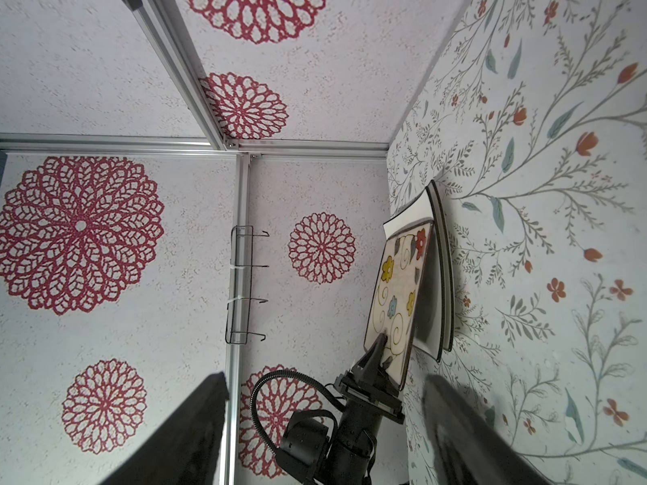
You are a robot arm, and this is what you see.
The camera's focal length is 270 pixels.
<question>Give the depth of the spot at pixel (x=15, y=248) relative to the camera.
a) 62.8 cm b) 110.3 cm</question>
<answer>a</answer>
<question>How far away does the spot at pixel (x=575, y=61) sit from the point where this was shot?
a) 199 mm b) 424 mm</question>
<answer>a</answer>
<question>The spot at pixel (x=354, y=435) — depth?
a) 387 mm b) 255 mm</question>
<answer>a</answer>
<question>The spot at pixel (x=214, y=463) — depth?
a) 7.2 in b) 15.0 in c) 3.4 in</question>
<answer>c</answer>
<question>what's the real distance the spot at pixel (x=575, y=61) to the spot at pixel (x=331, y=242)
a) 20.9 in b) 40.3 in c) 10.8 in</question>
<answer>a</answer>
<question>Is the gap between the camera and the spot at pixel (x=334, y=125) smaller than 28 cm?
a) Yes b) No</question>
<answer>b</answer>
